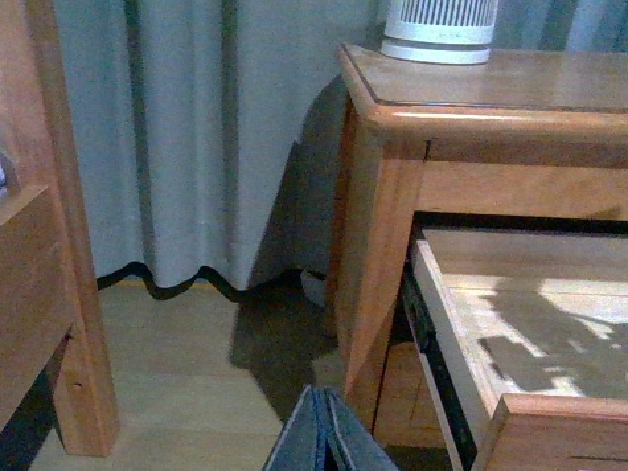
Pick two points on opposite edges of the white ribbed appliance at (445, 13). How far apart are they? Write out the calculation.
Real size ~ 11.6 cm
Endpoints: (392, 5), (495, 22)
Apparent size = sqrt((495 - 392)**2 + (22 - 5)**2) = 104 px
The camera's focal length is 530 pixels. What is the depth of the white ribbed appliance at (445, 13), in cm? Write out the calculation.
Depth = focal length * real size / apparent size = 530 * 11.6 / 104 = 59.1 cm
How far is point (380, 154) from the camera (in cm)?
42.4
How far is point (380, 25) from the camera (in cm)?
77.2
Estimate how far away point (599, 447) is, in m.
0.229
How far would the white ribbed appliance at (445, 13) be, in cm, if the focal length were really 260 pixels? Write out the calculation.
Depth = focal length * real size / apparent size = 260 * 11.6 / 104 = 29.0 cm
